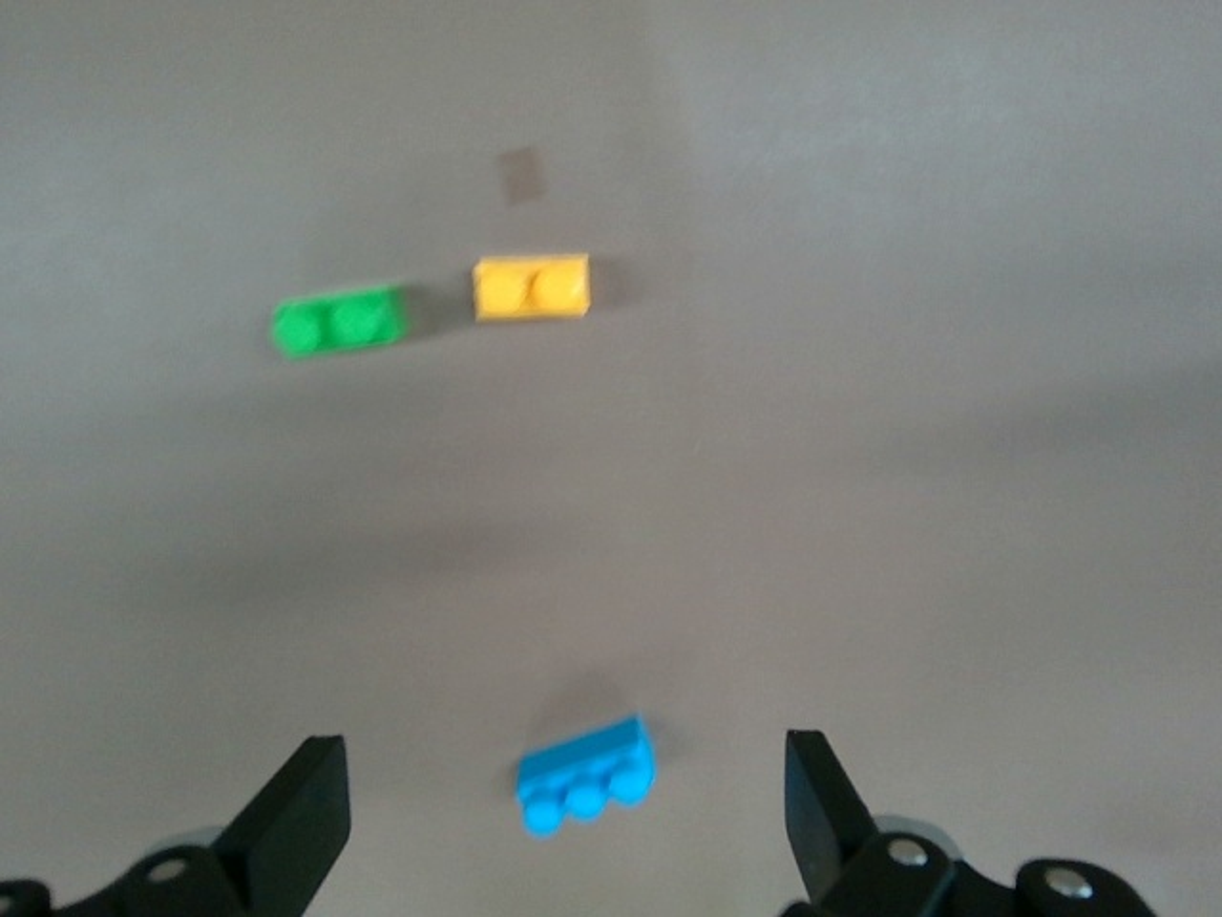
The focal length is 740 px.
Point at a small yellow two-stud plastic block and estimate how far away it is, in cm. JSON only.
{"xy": [516, 287], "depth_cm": 41.2}
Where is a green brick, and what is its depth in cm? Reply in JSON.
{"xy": [354, 319], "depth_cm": 40.5}
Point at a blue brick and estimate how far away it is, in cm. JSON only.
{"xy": [569, 778], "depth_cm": 50.8}
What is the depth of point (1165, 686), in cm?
55.8
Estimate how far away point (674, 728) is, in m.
0.546
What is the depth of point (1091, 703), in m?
0.559
